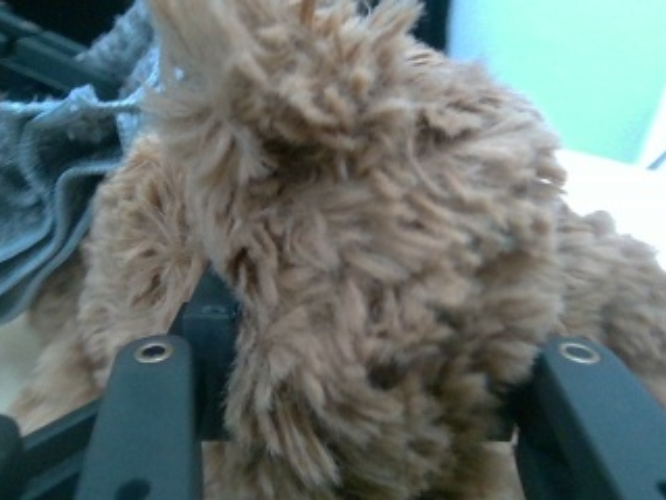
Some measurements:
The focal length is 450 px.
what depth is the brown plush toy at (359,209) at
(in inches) 2.7 in
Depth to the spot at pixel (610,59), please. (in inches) 59.3 in
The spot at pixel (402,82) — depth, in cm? 7.3 cm
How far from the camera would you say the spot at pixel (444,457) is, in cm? 7.3 cm
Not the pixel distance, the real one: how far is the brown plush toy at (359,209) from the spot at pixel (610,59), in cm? 179.0 cm
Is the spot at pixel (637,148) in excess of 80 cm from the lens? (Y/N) Y
